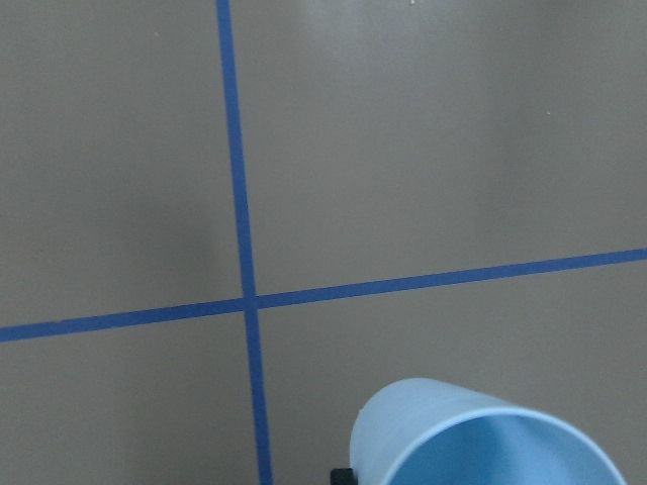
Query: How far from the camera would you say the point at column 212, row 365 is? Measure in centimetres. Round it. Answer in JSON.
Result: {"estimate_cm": 35}
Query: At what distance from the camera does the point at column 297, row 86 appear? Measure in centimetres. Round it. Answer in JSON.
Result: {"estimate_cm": 37}
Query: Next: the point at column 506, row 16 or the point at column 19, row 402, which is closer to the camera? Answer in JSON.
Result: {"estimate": "point at column 19, row 402"}
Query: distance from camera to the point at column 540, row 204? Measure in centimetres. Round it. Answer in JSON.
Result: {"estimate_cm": 40}
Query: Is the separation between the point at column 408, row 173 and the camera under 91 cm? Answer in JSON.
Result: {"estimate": true}
